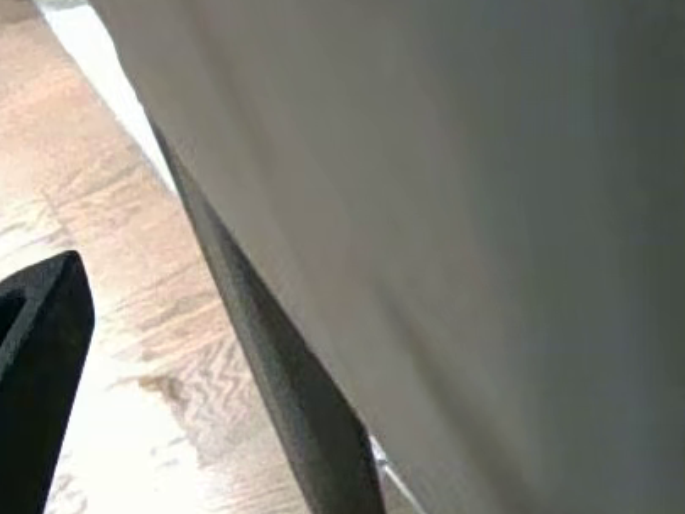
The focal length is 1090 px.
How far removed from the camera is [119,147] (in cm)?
136.5

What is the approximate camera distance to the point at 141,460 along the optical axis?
0.997 m

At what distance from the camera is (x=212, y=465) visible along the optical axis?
0.972 meters

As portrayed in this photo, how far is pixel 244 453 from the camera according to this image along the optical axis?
973 mm

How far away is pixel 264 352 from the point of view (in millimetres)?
546

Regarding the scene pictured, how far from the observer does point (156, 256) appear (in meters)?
1.196

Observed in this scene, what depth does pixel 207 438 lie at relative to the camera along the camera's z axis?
0.997 meters

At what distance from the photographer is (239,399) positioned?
3.370 ft
